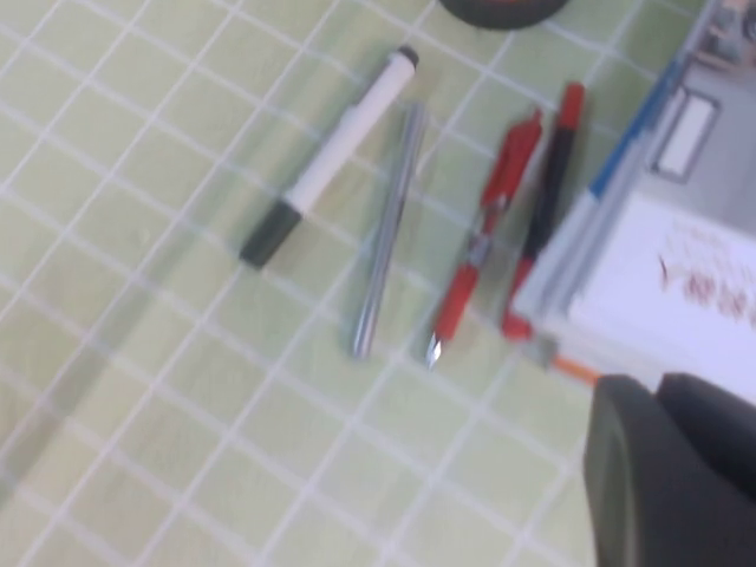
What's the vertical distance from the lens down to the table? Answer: about 358 mm
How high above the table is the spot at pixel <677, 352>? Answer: about 61 mm
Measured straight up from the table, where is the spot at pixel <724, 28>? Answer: about 64 mm
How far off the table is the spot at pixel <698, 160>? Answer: about 64 mm
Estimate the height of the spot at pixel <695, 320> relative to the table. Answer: about 63 mm
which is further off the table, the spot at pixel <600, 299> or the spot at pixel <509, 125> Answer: the spot at pixel <600, 299>
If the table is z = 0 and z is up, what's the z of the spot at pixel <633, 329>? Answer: about 62 mm
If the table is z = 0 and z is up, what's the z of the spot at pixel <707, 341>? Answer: about 62 mm
